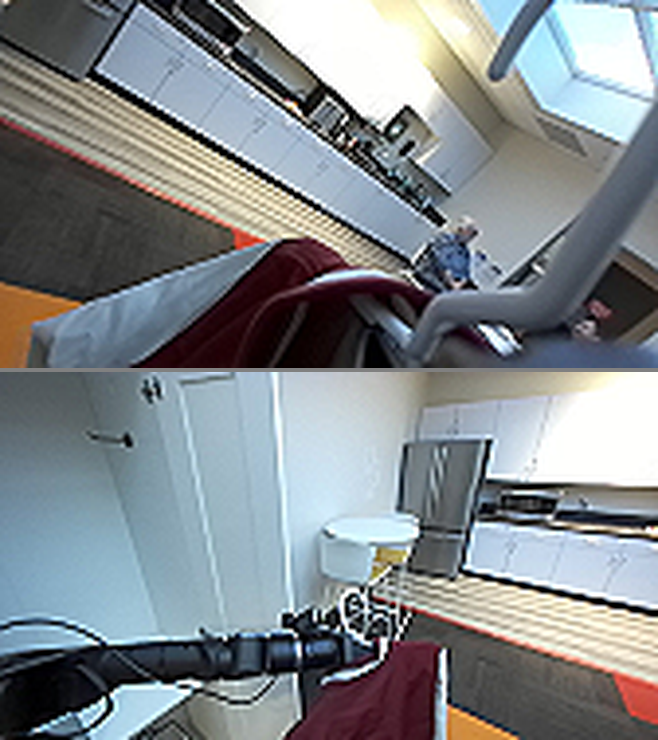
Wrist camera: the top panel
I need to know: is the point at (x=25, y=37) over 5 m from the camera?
no

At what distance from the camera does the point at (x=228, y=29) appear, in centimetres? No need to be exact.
~346 cm

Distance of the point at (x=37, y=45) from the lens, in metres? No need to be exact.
~2.84 m

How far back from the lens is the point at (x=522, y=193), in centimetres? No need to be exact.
~530 cm

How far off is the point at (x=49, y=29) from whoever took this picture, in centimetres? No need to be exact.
~282 cm

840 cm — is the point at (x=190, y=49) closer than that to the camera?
yes

